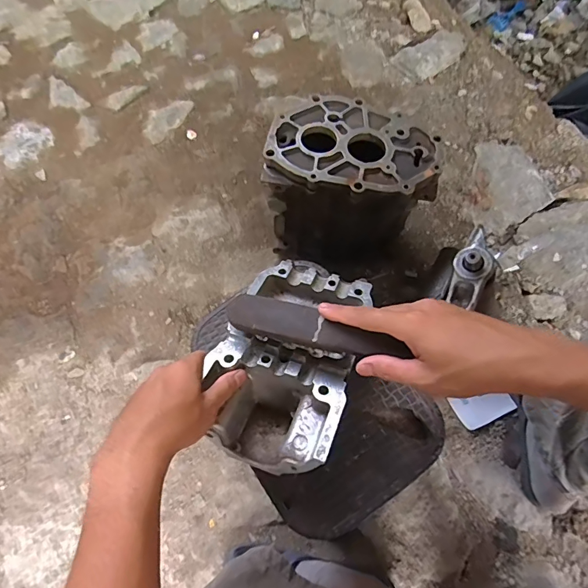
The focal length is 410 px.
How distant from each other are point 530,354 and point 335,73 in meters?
0.934

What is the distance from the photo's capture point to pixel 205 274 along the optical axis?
851 mm

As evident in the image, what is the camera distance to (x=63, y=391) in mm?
768

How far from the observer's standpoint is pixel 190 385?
34.4 cm

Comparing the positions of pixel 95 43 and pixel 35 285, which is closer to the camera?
pixel 35 285

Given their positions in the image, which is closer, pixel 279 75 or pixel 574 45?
pixel 279 75

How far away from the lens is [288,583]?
474mm

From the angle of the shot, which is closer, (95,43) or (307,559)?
(307,559)

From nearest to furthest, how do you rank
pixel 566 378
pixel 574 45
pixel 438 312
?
pixel 566 378 < pixel 438 312 < pixel 574 45

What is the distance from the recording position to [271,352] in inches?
16.17

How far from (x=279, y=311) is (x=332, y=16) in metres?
1.022

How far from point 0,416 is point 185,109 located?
76.1cm

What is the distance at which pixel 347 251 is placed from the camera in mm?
794

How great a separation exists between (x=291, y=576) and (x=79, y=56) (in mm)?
1239

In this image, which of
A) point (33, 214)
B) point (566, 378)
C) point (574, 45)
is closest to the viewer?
point (566, 378)

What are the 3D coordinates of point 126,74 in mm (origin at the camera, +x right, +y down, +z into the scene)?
(-423, -555, 1040)

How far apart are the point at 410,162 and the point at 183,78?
2.243ft

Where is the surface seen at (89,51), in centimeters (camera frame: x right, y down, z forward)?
(-53.1, -63.1, 106.9)

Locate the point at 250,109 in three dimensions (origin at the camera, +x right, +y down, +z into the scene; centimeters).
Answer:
(-10.4, -43.9, 97.9)

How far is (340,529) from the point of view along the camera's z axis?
394mm

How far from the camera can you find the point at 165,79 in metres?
1.025

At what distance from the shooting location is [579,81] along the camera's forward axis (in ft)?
3.577

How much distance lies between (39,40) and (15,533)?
3.798 feet
